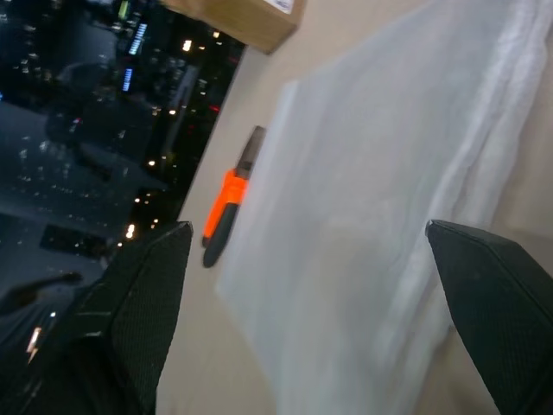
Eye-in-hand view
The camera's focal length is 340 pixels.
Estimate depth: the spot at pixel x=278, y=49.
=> Roughly 40 centimeters from the viewpoint.
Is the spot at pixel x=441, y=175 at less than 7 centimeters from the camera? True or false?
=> false
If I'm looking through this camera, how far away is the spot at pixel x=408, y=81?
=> I'd estimate 16 centimeters.
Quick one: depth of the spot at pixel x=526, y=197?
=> Somewhere near 10 centimeters.
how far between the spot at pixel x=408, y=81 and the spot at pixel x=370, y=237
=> Straight line: 8 centimeters.
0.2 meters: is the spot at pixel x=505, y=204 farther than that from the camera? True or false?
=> false
